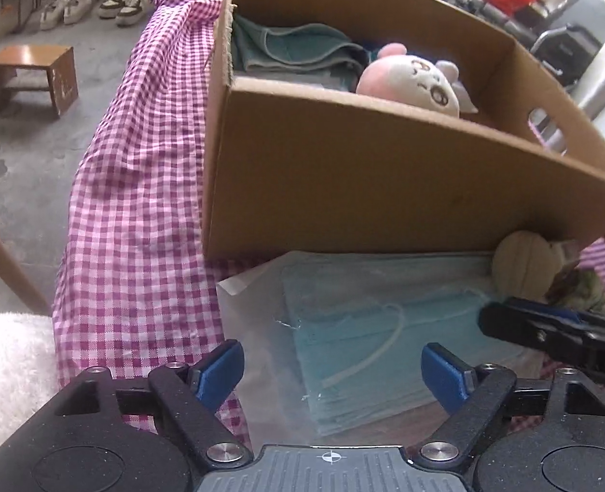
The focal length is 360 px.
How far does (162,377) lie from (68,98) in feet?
3.463

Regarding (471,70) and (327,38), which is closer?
(327,38)

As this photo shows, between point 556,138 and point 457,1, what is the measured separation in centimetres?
70.2

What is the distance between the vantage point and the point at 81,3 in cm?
107.4

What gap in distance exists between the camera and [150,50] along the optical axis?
0.246 metres

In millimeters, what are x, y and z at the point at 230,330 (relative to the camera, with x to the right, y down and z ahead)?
(-36, 42, 175)

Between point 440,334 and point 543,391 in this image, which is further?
point 440,334

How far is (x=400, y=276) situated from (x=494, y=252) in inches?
3.20

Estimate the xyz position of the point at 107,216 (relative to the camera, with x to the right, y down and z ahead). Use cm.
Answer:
(-11.4, -1.8, 19.0)

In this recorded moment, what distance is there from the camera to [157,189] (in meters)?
0.210

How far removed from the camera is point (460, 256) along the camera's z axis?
23.5cm

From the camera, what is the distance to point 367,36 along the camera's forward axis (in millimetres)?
345

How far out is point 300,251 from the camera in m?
0.200

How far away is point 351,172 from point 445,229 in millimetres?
88

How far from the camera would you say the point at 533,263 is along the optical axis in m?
0.203

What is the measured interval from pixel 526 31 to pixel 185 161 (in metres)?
1.300

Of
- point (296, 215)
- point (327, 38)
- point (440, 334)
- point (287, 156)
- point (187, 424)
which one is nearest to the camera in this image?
point (187, 424)

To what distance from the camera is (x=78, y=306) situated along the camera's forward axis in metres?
0.154

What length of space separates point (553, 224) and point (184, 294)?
0.838 feet

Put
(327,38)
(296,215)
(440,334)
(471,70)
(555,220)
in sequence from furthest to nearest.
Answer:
(471,70) > (327,38) > (555,220) > (440,334) > (296,215)

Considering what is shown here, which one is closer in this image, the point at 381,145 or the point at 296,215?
the point at 381,145

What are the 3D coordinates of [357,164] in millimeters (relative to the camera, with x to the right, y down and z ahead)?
(22, -34, 147)

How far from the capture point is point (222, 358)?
112 millimetres
